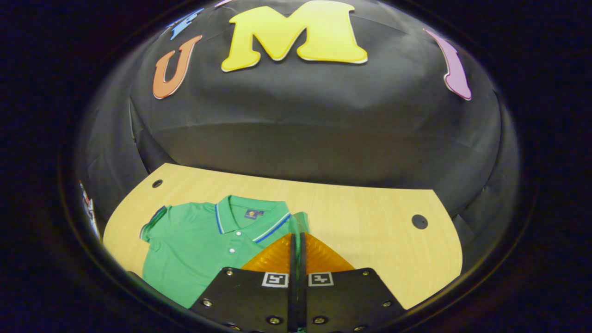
Query: I'm trying to figure out how much farther back the pale wooden desk at pixel (370, 217) is than point (263, 269). Any idea?
Result: roughly 21.1 cm
Query: Between point (263, 269) and the pale wooden desk at pixel (370, 217), how far is it?
Result: roughly 28.6 cm
Query: Is it the case that point (248, 165) is closer to the camera than point (328, 218)? Write 1 for yes and 0 for no.
Result: 0
